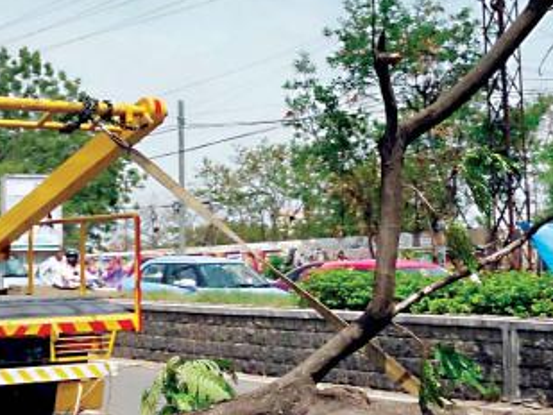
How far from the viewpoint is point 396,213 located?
5.70 meters

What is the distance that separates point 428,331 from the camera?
1307 cm

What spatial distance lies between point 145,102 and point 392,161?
376 centimetres

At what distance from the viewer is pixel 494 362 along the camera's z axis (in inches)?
481

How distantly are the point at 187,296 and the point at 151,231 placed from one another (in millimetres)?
46062

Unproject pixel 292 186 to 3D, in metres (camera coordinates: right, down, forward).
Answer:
(0.88, -1.09, 62.80)

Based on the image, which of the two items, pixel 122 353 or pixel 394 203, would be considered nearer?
pixel 394 203

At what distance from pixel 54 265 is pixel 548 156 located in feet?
36.6

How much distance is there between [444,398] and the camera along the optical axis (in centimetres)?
613

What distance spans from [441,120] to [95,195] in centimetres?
4054

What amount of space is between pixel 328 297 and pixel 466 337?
3187 millimetres

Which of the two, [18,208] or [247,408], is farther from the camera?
[18,208]

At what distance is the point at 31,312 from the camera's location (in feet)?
31.4

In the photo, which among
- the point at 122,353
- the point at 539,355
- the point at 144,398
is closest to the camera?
the point at 144,398

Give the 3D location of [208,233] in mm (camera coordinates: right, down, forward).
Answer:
(-3936, 1525, 68327)

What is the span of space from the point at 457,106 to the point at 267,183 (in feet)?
195

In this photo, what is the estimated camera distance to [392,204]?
5671 mm

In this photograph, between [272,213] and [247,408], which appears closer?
[247,408]

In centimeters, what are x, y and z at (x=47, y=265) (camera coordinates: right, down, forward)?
(-459, 118, 2372)

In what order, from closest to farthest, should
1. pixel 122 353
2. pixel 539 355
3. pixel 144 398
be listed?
1. pixel 144 398
2. pixel 539 355
3. pixel 122 353

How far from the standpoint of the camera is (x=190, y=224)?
238ft

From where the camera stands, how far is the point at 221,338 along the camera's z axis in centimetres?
1658

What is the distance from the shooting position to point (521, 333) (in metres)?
11.9
